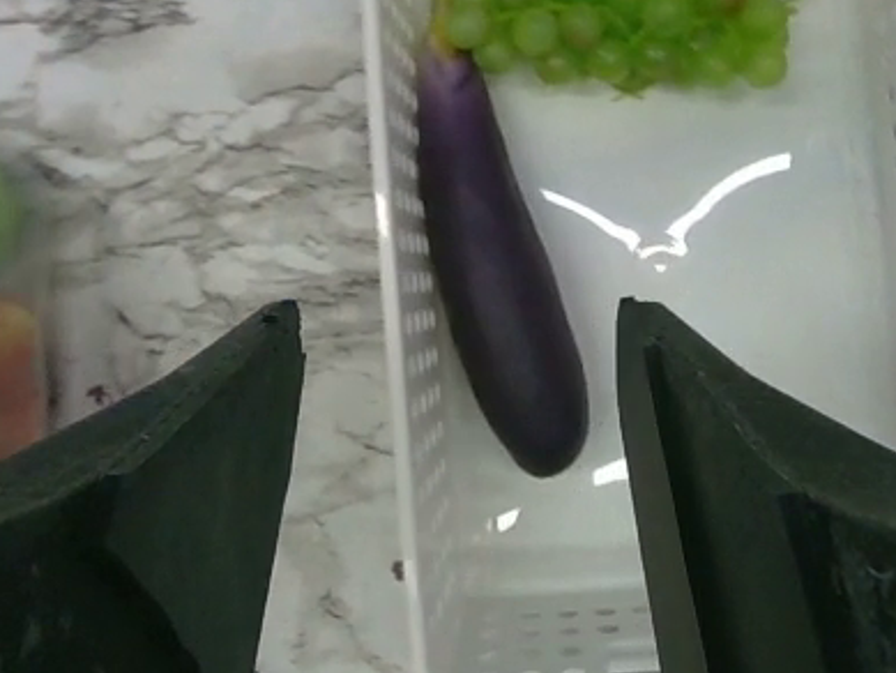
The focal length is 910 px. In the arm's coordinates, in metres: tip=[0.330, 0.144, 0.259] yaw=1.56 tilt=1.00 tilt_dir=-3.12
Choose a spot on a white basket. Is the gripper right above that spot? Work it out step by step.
White basket: pixel (816, 217)
Where the gripper would land: (512, 324)
Error right in the picture ≈ 0.128 m
Error up in the picture ≈ 0.042 m
Picture right, in the arm's axes = (cos(yaw), sin(yaw)) = (cos(1.56), sin(1.56)) = (0.011, 1.000)
Picture up, in the arm's axes = (-sin(yaw), cos(yaw)) = (-1.000, 0.011)
Move = error right × picture right + error up × picture up = 0.128 × (0.011, 1.000) + 0.042 × (-1.000, 0.011) = (-0.041, 0.128) m
Target = tip + move = (0.330, 0.144) + (-0.041, 0.128) = (0.289, 0.272) m
Distance to move = √((-0.041)² + 0.128²) = 0.134 m
Lined up (within 0.02 m)? 0.134 ≥ 0.02, so no
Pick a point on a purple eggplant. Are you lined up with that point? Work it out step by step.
Purple eggplant: pixel (498, 286)
Where the gripper would land: (512, 324)
Error right in the picture ≈ -0.005 m
Error up in the picture ≈ 0.014 m
Picture right, in the arm's axes = (cos(yaw), sin(yaw)) = (cos(1.56), sin(1.56)) = (0.011, 1.000)
Picture up, in the arm's axes = (-sin(yaw), cos(yaw)) = (-1.000, 0.011)
Move = error right × picture right + error up × picture up = -0.005 × (0.011, 1.000) + 0.014 × (-1.000, 0.011) = (-0.014, -0.005) m
Target = tip + move = (0.330, 0.144) + (-0.014, -0.005) = (0.316, 0.139) m
Distance to move = √((-0.014)² + (-0.005)²) = 0.015 m
Lined up (within 0.02 m)? 0.015 < 0.02, so yes
